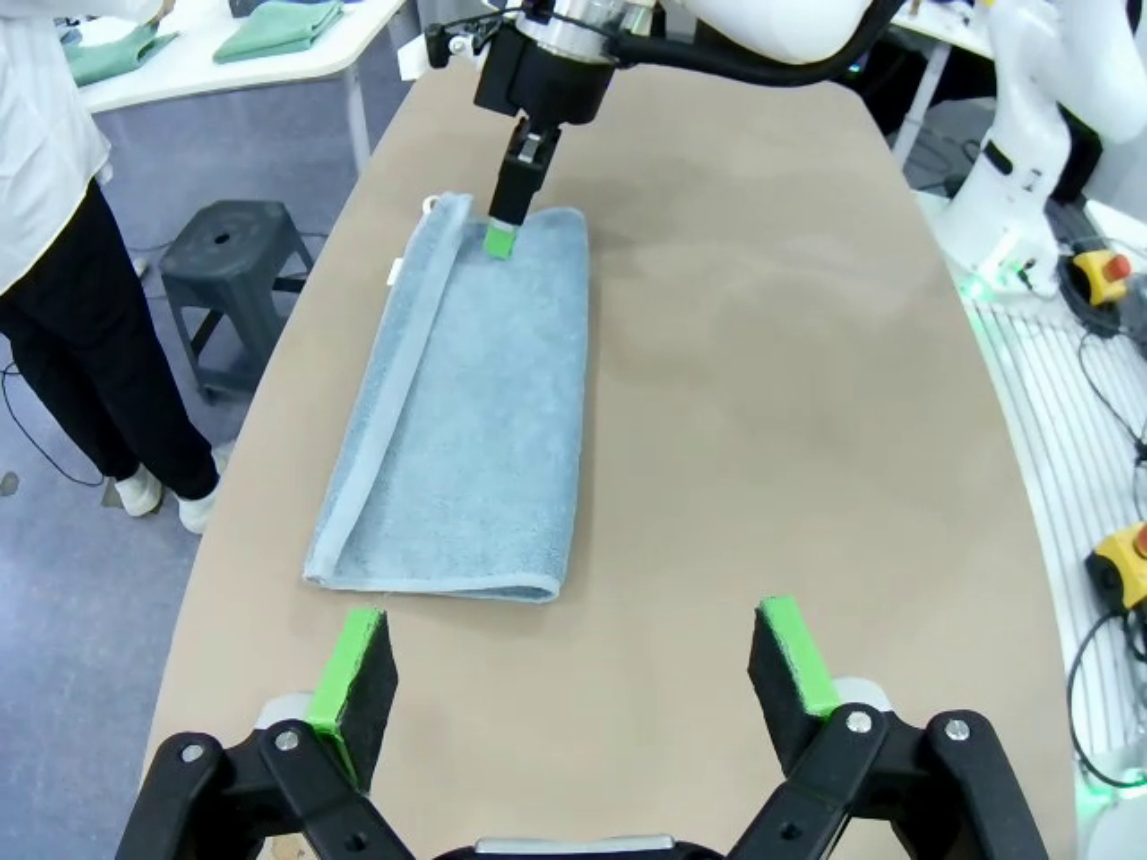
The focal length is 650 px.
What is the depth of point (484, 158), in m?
0.61
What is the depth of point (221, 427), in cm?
146.5
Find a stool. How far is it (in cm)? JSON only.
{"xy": [224, 260], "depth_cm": 118.4}
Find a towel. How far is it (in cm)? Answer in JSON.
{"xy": [452, 493], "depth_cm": 40.4}
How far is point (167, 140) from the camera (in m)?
2.21
